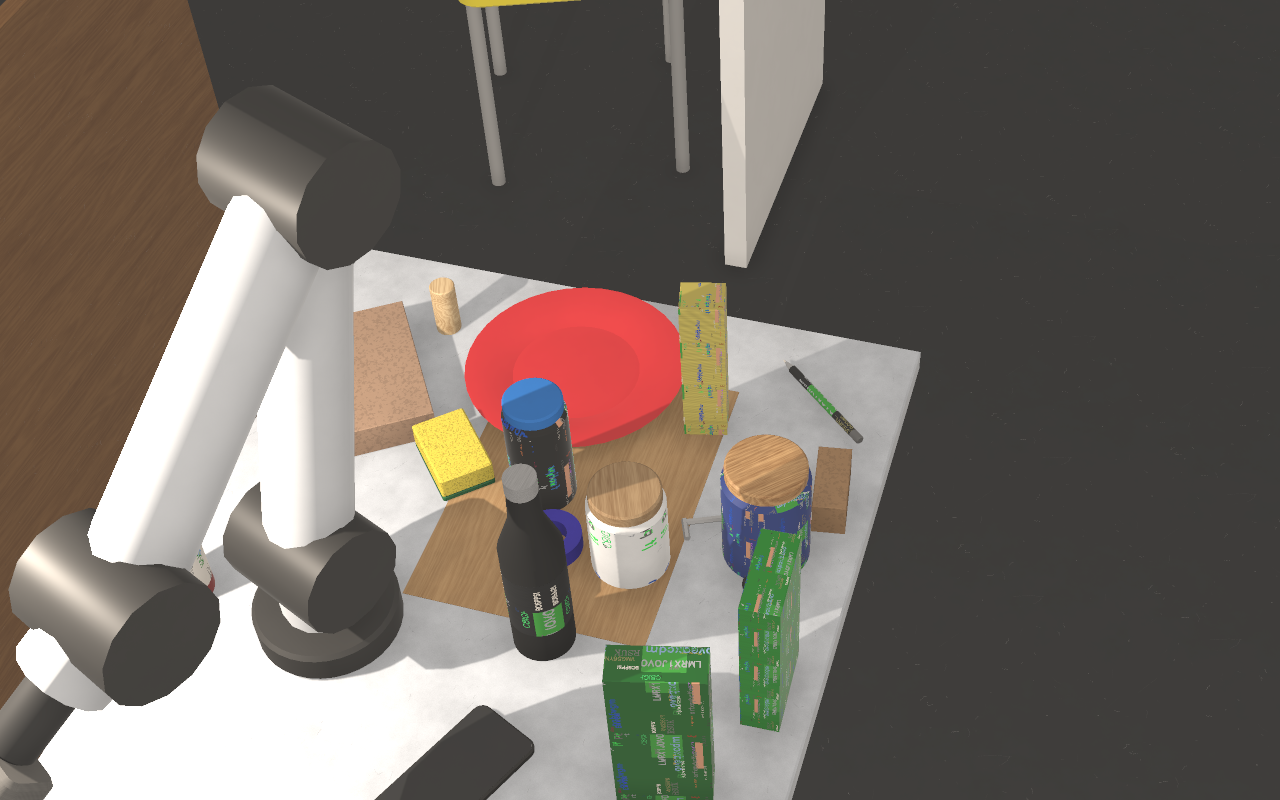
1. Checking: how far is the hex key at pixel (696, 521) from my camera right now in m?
Around 1.69m.
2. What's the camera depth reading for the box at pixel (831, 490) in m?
Around 1.67m.
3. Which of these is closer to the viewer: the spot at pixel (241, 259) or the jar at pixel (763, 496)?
The spot at pixel (241, 259).
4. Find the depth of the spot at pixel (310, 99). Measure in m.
Around 3.73m.
